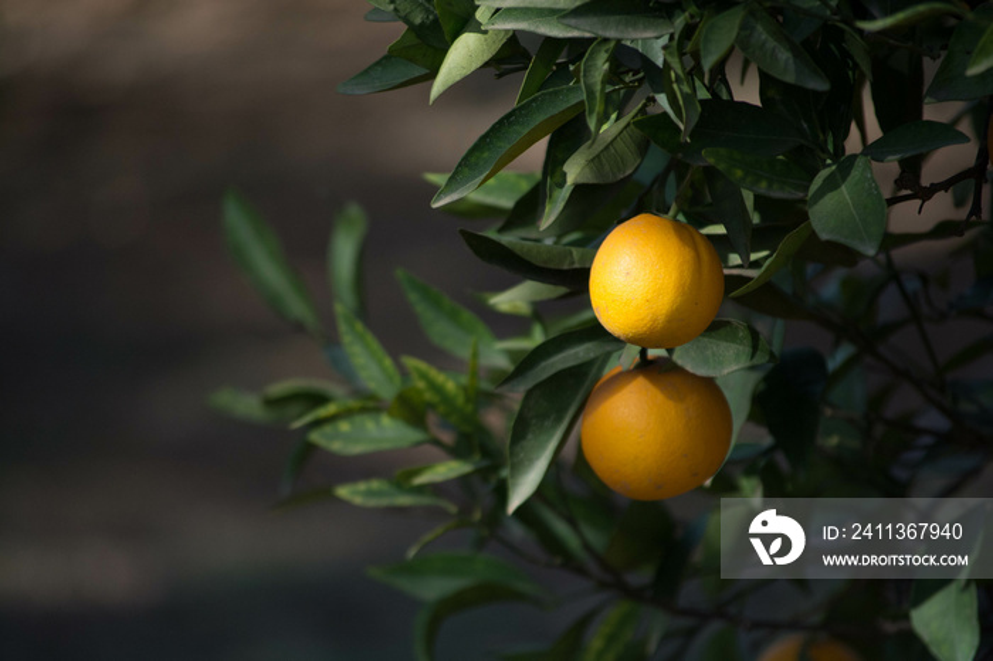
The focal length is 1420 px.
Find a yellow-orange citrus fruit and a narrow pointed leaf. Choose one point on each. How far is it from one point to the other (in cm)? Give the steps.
Yellow-orange citrus fruit: at (656, 431), depth ≈ 62.6 cm
Narrow pointed leaf: at (545, 426), depth ≈ 64.0 cm
Difference in the image plane ≈ 4.8 cm
Depth difference = 64.0 - 62.6 = 1.4 cm
Total distance = √(difference in the image plane² + depth difference²) = √(4.8² + 1.4²) = 5.0 cm
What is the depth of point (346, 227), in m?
0.950
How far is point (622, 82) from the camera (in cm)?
59.8
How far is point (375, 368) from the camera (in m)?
0.808
